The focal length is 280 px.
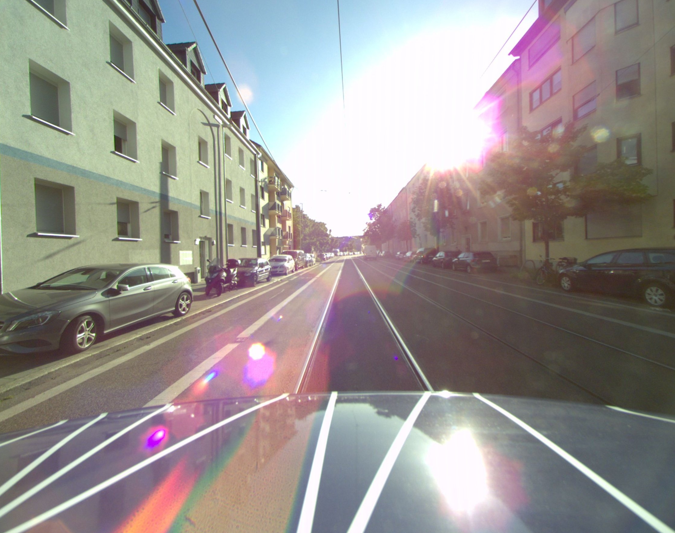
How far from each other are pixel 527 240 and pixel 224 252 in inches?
779

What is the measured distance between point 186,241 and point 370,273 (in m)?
12.0

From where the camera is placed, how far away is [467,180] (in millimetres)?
26346

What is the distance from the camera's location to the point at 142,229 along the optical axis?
426 inches

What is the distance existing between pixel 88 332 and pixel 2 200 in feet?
15.6

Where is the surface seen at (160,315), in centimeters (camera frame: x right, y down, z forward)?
(-421, 115, 657)

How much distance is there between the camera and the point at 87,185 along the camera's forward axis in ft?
28.0

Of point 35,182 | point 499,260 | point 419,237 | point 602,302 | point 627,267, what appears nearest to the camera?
point 35,182

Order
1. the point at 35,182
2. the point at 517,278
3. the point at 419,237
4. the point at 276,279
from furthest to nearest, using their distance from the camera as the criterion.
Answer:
the point at 419,237 > the point at 276,279 > the point at 517,278 > the point at 35,182

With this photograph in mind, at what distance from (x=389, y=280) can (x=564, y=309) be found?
8293 millimetres

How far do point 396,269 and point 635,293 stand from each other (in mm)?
16240

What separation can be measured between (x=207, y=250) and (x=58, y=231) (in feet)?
27.4

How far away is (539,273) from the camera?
11610mm

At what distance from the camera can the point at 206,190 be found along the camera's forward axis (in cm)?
1595

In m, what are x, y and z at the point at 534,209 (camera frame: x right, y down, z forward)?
(9.23, -2.71, 12.92)

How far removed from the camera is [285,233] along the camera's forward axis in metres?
34.9

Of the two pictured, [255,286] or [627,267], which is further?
[255,286]

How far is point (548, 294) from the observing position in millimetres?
10112

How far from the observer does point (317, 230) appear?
49633 millimetres

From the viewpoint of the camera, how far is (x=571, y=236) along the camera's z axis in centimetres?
1446

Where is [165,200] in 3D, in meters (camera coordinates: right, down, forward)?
(-7.76, -2.99, 12.22)

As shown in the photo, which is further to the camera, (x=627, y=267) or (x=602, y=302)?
(x=602, y=302)

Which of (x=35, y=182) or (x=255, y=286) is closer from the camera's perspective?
(x=35, y=182)
